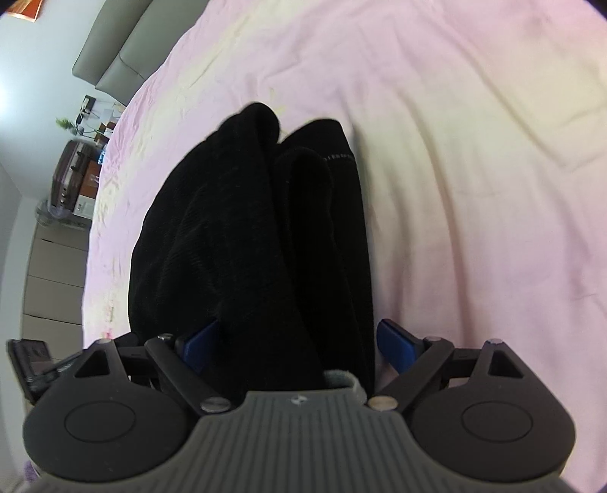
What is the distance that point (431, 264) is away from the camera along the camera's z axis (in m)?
0.14

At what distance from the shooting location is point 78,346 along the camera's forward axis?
3.03m

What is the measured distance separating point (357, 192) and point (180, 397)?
0.454 feet

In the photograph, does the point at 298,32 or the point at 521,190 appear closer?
the point at 521,190

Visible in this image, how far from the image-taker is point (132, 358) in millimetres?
76

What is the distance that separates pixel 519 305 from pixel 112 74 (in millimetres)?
1913

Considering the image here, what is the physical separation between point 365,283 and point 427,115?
114 mm

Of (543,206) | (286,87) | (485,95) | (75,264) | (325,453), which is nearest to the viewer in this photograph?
(325,453)

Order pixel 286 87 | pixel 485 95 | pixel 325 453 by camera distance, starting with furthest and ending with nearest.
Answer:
pixel 286 87, pixel 485 95, pixel 325 453

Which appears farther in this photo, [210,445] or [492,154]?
[492,154]

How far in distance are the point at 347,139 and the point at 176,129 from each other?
413 millimetres

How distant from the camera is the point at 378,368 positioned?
0.13 metres

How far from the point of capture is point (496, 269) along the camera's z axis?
0.391 ft

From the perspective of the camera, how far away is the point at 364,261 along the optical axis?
15.3 cm

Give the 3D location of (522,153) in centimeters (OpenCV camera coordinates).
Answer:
(11.6, -5.6, 11.2)

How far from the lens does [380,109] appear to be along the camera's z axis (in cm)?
17.7

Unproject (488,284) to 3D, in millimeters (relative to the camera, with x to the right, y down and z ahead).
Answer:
(91, 13, 121)

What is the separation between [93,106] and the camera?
149.3 cm

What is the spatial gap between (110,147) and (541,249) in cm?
134.1

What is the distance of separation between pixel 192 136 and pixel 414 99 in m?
0.35

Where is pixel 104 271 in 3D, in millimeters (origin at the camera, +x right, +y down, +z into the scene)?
(-558, 37, 640)

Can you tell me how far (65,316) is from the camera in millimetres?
2986
